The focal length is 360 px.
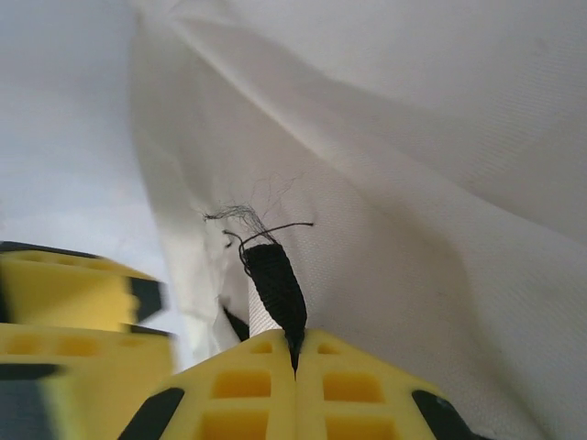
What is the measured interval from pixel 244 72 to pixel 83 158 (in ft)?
0.499

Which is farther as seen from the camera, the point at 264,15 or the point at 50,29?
the point at 50,29

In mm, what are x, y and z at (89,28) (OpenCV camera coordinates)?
(-145, -137, 256)

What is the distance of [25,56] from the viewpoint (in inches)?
11.05

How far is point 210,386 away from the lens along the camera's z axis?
0.209 ft

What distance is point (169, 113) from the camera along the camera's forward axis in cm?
24.3

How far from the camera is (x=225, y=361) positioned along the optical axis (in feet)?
0.238

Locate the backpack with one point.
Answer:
(413, 229)

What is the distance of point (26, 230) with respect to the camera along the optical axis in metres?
0.312

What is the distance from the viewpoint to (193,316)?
0.823 feet

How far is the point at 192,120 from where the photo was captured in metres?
0.237

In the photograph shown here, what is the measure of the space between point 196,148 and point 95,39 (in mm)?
115

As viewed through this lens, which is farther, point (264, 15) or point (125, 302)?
point (264, 15)

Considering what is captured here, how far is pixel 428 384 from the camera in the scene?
65 mm

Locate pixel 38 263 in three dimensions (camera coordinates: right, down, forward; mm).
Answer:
(-101, 18, 142)

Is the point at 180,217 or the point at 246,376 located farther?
the point at 180,217

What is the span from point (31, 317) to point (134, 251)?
0.132 m

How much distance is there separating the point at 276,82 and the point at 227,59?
40 millimetres
